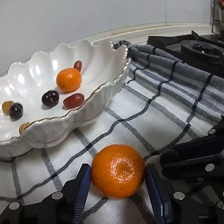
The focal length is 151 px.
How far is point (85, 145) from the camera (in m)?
0.173
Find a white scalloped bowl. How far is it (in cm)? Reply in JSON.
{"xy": [95, 107], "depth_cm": 14.0}
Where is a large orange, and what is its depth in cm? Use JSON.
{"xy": [119, 171], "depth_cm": 10.9}
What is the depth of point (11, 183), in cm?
14.1
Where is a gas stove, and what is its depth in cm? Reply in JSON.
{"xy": [200, 53], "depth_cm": 22.2}
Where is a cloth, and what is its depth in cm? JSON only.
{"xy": [181, 72], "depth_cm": 21.4}
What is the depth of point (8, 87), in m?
0.241
